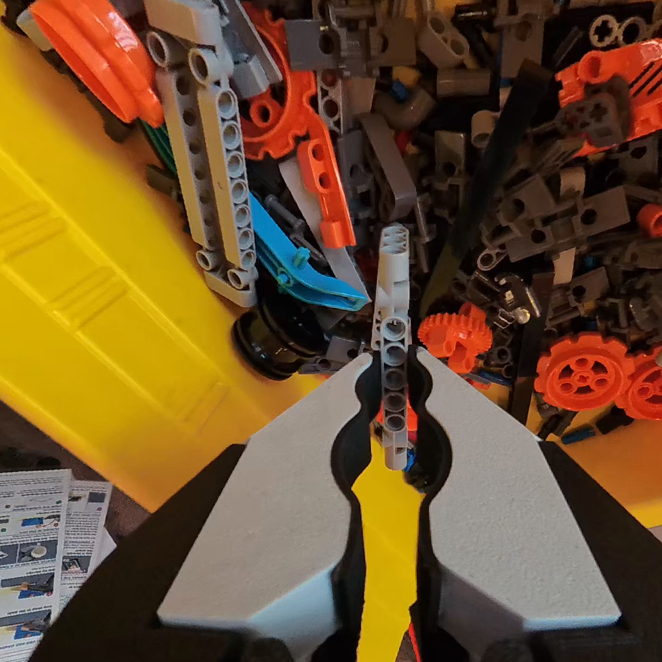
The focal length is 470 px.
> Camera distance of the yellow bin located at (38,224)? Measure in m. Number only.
0.157
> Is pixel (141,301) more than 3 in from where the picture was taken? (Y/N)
Y.
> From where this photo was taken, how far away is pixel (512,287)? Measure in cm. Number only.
16.3
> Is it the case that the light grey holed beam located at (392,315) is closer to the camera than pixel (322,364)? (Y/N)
Y.
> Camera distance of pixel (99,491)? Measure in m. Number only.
1.157
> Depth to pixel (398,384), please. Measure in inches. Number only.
5.3
